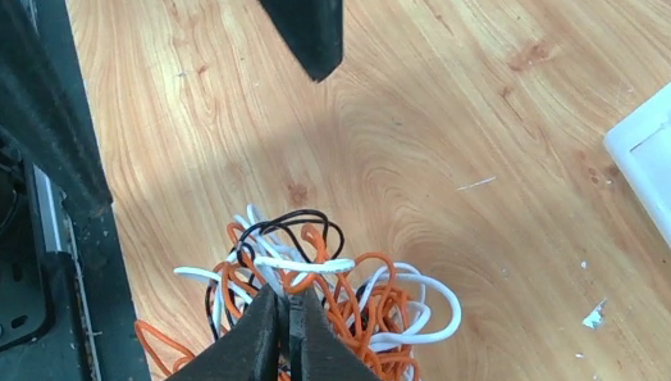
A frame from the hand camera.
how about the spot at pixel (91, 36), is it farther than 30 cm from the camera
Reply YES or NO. YES
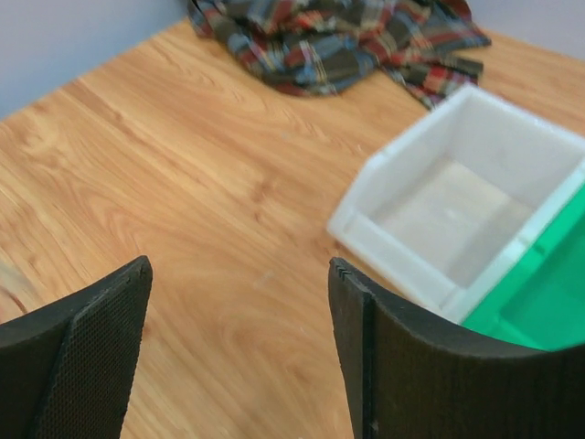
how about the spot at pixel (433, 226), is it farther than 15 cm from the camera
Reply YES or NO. YES
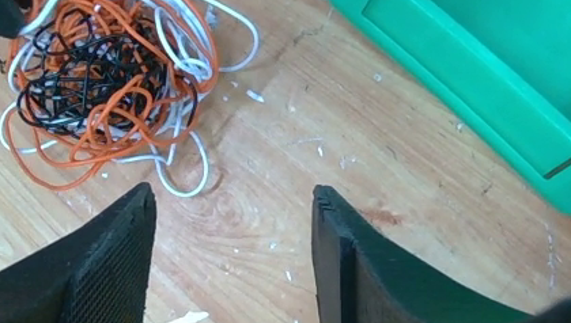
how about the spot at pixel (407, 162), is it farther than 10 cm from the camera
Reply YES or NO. YES
